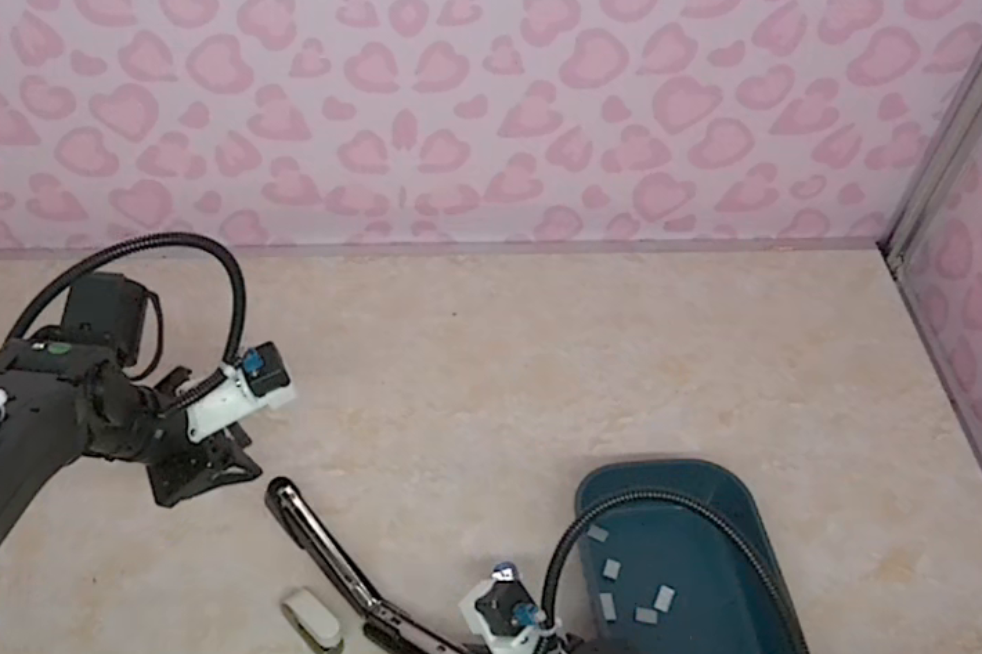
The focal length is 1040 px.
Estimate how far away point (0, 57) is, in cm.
106.9
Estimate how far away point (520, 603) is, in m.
0.724
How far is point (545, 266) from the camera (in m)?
1.227
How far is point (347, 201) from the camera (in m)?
1.221
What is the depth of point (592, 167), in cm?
118.4
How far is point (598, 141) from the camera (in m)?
1.157
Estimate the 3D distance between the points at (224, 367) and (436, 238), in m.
0.542
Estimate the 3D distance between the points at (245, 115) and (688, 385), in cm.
55.8
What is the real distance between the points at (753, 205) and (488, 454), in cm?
46.7
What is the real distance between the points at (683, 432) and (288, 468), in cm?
41.1
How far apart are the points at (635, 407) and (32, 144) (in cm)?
71.7
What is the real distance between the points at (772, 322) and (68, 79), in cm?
82.4
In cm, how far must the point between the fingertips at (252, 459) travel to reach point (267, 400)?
11.1
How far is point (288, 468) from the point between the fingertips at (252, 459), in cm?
14.5
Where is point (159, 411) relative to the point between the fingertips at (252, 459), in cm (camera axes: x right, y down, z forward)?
-5.8, -5.1, -12.6
